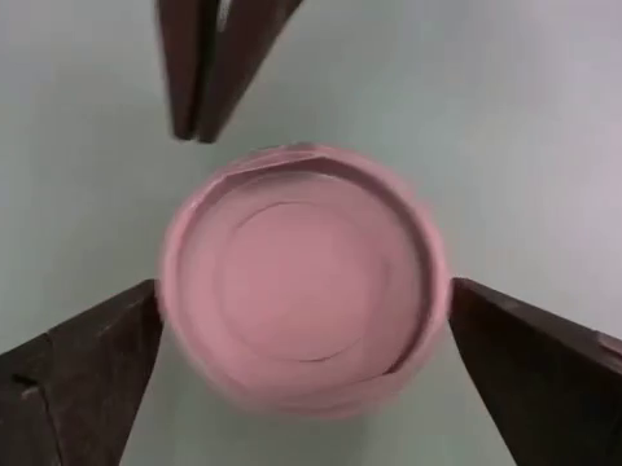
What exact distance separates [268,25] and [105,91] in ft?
0.300

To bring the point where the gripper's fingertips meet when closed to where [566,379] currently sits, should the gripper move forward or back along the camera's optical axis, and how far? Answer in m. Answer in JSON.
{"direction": "back", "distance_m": 0.037}

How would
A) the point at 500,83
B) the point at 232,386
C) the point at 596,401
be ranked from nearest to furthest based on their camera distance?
the point at 596,401, the point at 232,386, the point at 500,83

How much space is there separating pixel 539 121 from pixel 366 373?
0.384ft

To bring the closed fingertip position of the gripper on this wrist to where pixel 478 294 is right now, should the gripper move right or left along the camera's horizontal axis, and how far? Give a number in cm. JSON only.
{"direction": "right", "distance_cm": 3.6}

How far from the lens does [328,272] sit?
0.336ft

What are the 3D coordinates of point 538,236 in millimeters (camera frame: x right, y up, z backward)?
(72, -1, -140)

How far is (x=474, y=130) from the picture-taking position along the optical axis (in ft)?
0.506

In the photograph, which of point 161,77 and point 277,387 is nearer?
point 277,387

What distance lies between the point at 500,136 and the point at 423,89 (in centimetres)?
3.2

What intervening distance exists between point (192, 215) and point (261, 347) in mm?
35

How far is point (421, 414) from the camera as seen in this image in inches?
4.59

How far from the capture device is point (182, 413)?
0.367ft

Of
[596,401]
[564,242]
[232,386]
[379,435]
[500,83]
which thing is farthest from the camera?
[500,83]

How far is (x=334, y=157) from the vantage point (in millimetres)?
103

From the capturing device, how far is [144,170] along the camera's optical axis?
139 mm

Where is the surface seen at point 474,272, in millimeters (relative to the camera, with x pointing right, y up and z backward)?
(50, -12, -133)

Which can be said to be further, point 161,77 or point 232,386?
point 161,77

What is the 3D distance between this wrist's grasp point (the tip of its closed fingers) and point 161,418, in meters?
0.053

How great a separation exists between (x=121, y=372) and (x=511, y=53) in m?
0.175

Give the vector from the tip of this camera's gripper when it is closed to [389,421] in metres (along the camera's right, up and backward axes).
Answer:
(0.019, -0.033, -0.006)

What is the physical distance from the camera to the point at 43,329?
4.62 inches

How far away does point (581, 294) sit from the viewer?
13.3 cm

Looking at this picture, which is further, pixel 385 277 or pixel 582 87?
pixel 582 87

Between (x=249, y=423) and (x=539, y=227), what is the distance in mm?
108

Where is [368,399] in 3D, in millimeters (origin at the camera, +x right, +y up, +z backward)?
(12, -35, -90)

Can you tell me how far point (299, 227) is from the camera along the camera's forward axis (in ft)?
0.344
